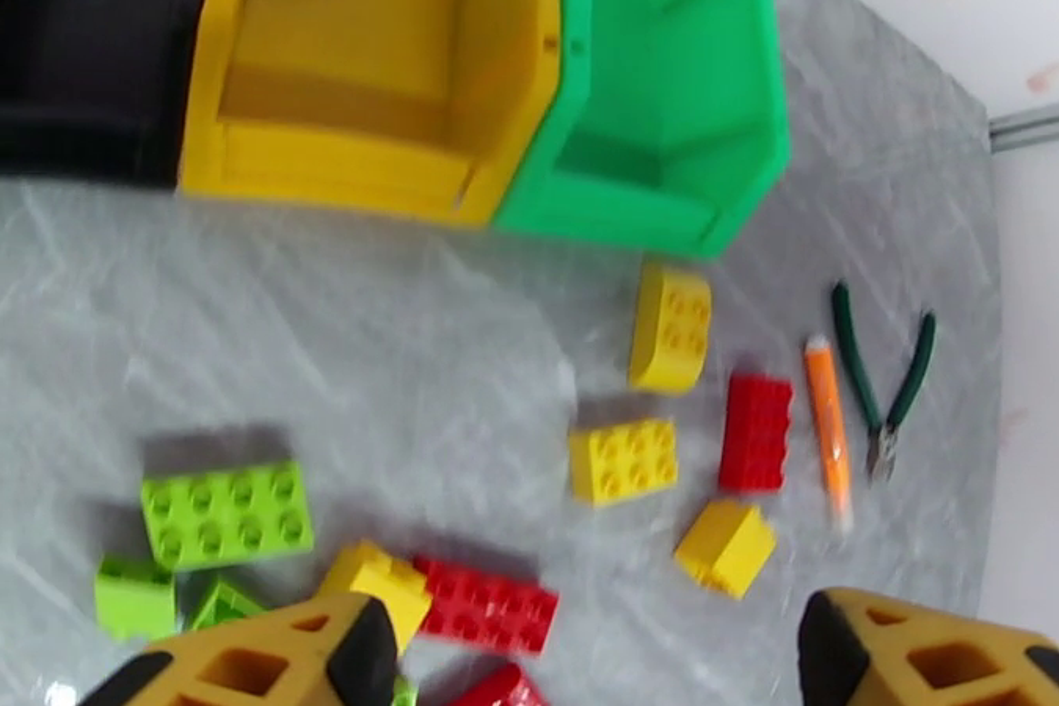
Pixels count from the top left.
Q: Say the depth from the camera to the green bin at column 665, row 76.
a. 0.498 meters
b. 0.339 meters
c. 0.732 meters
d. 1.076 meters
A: b
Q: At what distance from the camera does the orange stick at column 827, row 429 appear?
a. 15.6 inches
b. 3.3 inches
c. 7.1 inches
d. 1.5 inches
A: a
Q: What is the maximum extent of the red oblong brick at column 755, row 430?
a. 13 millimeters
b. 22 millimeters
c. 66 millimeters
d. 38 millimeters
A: c
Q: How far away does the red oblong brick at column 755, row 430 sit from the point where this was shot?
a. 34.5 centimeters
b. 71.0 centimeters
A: a
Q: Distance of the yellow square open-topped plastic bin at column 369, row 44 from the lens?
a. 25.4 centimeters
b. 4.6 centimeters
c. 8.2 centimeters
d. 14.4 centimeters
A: a
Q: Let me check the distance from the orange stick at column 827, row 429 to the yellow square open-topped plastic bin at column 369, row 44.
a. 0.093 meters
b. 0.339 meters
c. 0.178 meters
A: b
